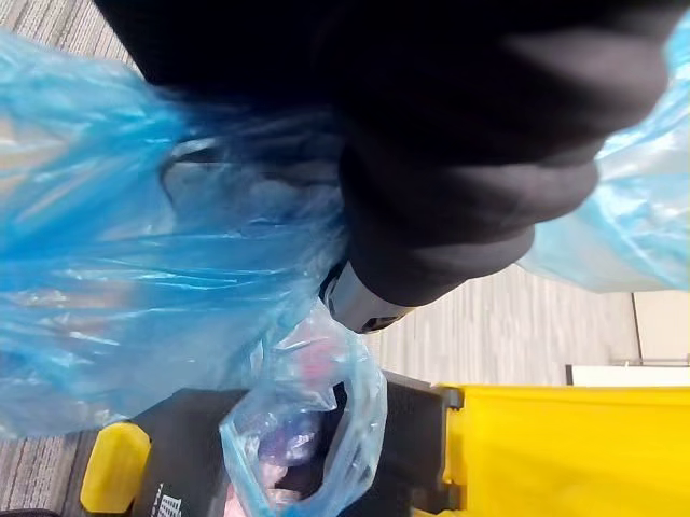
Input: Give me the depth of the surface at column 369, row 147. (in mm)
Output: 80
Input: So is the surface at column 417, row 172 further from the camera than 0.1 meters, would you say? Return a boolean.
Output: False
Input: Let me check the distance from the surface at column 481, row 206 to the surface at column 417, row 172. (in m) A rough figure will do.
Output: 0.02
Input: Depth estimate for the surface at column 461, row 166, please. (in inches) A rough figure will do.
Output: 3
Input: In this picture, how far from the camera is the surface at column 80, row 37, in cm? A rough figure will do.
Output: 55
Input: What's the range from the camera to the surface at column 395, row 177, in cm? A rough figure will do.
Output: 8
